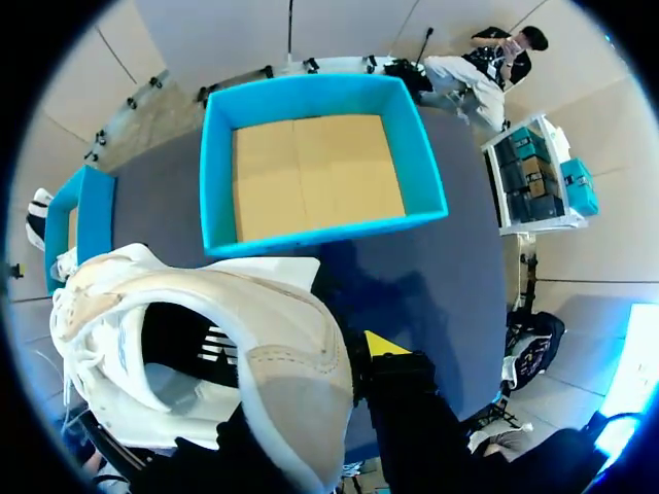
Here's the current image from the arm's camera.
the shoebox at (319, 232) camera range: 28.5 cm
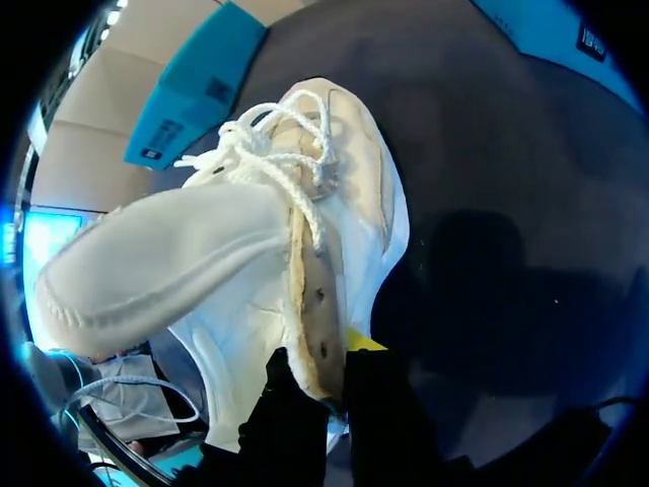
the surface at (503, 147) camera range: 11.0 cm
